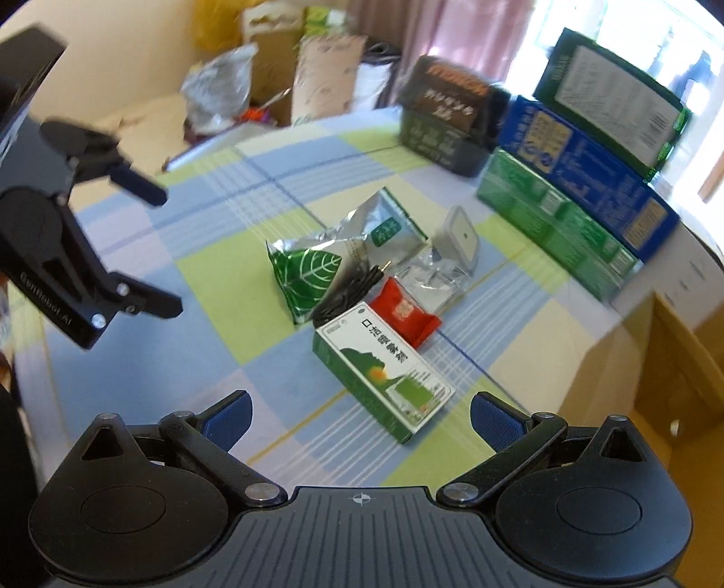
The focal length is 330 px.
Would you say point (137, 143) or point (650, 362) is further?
point (137, 143)

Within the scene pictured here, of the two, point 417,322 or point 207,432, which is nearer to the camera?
point 207,432

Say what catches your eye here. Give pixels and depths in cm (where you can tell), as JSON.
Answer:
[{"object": "clear plastic bag", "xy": [430, 281]}, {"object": "red packet", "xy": [407, 316], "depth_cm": 29.3}, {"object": "black food container", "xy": [447, 131], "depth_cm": 46.2}, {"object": "coiled black cable", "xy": [348, 294]}, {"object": "white charger", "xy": [459, 239], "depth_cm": 35.1}, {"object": "open cardboard box", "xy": [679, 362]}]

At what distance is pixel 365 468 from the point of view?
0.765ft

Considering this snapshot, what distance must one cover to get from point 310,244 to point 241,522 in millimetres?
276

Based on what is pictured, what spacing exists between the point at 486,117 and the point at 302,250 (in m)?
0.359

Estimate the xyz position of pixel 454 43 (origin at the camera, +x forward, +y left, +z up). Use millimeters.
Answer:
(1119, -423, 1205)

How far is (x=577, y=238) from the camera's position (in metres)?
0.388

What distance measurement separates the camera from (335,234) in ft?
1.042

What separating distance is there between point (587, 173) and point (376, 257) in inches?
12.03

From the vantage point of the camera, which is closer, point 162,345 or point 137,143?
point 162,345

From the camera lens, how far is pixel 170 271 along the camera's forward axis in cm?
30.2

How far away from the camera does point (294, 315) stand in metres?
0.298

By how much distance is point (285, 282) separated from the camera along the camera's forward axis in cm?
29.8

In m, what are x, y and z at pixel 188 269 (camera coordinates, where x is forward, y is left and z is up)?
(0.309, 0.172, 0.044)

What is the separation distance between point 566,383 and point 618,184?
0.852 ft

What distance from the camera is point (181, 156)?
0.704 metres

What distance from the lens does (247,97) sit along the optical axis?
0.972m
